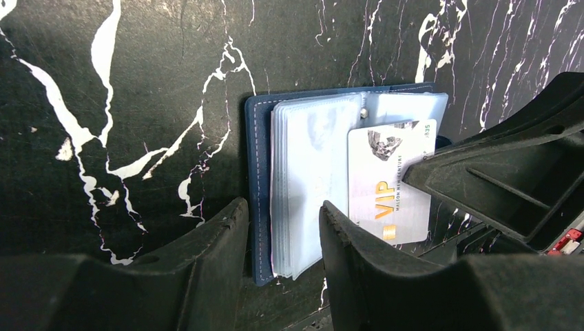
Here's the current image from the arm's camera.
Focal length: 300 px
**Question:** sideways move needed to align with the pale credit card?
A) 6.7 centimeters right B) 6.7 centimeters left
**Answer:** A) 6.7 centimeters right

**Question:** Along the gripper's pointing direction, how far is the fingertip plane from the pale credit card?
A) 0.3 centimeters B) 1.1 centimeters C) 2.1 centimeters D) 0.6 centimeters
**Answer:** C) 2.1 centimeters

